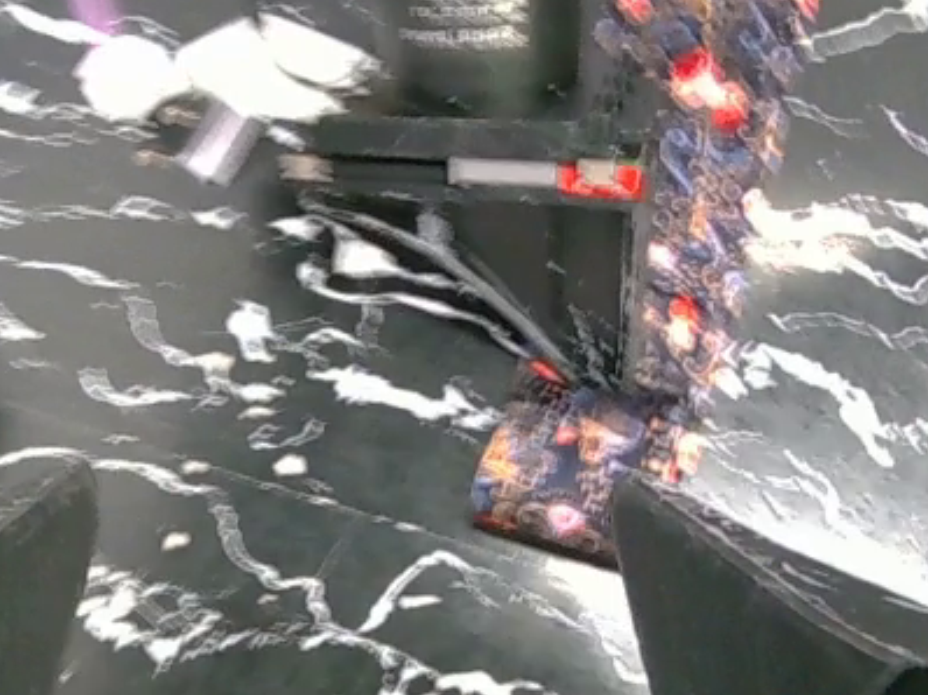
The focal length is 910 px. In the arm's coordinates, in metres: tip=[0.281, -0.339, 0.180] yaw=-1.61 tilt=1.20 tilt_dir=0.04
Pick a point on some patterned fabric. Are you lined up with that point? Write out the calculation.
Patterned fabric: pixel (712, 8)
Where the gripper would land if it went straight down: (455, 595)
Gap right in the image ≈ 0.103 m
Gap up in the image ≈ 0.211 m
Image right, in the arm's axes = (cos(yaw), sin(yaw)) = (cos(-1.61), sin(-1.61)) = (-0.039, -0.999)
Image up, in the arm's axes = (-sin(yaw), cos(yaw)) = (0.999, -0.039)
Move = gap right × image right + gap up × image up = 0.103 × (-0.039, -0.999) + 0.211 × (0.999, -0.039) = (0.207, -0.111) m
New position = tip + move = (0.281, -0.339) + (0.207, -0.111) = (0.488, -0.450) m
Length of the move = √(0.207² + (-0.111)²) = 0.235 m
Lined up (within 0.02 m)? 0.235 ≥ 0.02, so no
